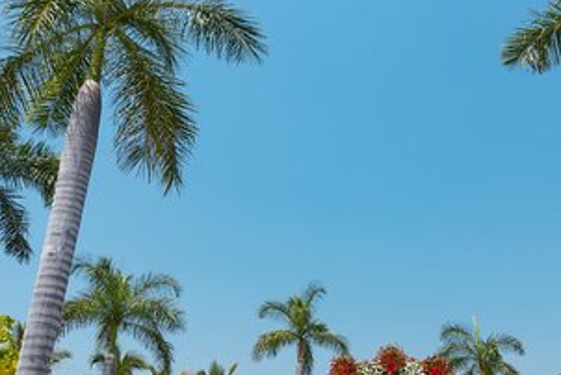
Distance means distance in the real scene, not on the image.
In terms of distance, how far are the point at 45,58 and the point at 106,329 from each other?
18.3 meters

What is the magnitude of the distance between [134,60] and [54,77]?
1.50 metres

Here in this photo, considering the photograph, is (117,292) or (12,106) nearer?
(12,106)

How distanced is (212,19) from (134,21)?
1.47m

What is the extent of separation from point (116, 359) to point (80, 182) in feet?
64.0

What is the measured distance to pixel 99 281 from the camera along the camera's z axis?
30059 millimetres

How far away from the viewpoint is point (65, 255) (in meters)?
11.2

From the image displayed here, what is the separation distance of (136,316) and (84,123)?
18917 millimetres

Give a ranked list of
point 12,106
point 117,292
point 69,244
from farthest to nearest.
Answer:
point 117,292
point 12,106
point 69,244

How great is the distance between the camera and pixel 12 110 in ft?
44.7

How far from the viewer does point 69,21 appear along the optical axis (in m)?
13.4

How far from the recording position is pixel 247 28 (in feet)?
45.2

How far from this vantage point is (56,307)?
10918 mm

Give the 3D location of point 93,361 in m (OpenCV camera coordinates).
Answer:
(-8.40, 8.16, 31.50)

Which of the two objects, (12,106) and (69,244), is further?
(12,106)

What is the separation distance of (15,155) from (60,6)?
36.6 ft

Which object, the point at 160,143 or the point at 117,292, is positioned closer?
the point at 160,143

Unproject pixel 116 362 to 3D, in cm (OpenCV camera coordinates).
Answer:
(-699, 778, 2958)

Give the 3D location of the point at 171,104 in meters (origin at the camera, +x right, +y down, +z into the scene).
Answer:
(-2.11, -1.64, 14.21)

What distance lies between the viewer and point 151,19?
45.4 ft

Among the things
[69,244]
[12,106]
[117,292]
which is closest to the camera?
[69,244]

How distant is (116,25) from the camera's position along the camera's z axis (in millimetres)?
13599

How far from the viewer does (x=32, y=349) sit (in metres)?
10.5
